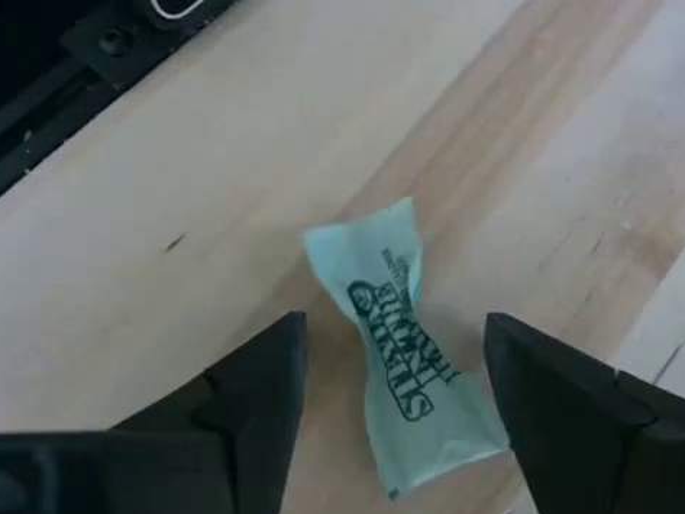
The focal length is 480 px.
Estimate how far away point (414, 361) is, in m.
0.099
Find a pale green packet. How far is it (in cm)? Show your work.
Position in the image: (438, 432)
Opposite edges: (349, 223), (448, 469)
Apparent size = sqrt((448 - 349)^2 + (469 - 223)^2) = 265 px
Physical size: about 5.6 cm
Distance from the camera = focal length * physical size / apparent size = 480 * 5.6 / 265 = 10.1 cm
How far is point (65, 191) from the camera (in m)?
0.112
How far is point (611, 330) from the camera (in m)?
0.108
